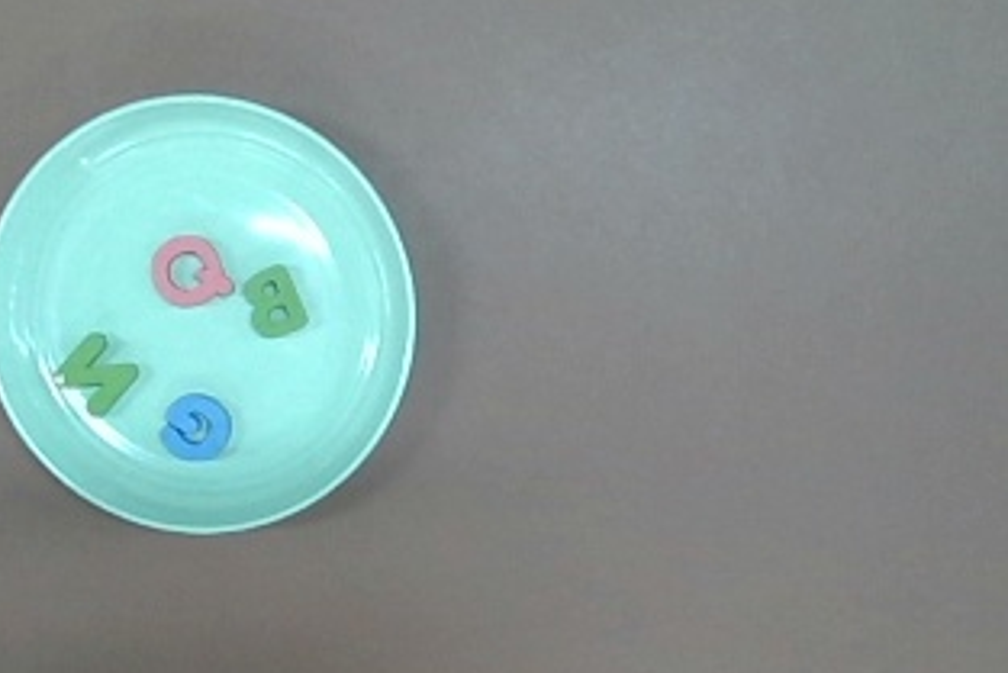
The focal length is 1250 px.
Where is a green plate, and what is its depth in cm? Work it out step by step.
Location: (194, 272)
Opposite edges: (43, 159), (353, 469)
Span in pixels = sqrt((353 - 43)^2 + (469 - 159)^2) = 438 px
Actual span: about 19.7 cm
Depth = focal length * actual span / span in pixels = 1250 * 19.7 / 438 = 56.2 cm
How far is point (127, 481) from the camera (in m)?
0.593
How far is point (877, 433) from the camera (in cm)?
59.8
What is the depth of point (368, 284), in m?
0.582
